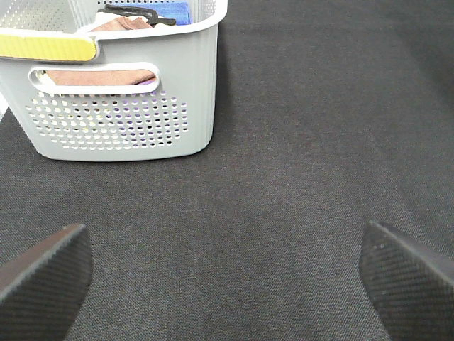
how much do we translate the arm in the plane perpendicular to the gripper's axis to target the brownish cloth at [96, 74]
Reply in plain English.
Along its own axes, the gripper should go toward the brownish cloth at [96, 74] by 4.8 inches to the left and 0.9 inches up.
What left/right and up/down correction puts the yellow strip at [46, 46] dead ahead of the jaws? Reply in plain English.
The end effector points straight at the yellow strip at [46, 46] after shifting 5.7 inches to the left and 2.1 inches up.
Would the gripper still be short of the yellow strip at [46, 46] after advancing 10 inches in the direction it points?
No
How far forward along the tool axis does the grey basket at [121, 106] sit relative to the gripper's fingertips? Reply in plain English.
Counting only the direction the gripper points, the grey basket at [121, 106] is ahead of the jaw tips by 9.9 inches.
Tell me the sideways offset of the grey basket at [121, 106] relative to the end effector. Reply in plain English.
The lateral shift required before the jaws line up with the grey basket at [121, 106] is 4.0 inches to the left.
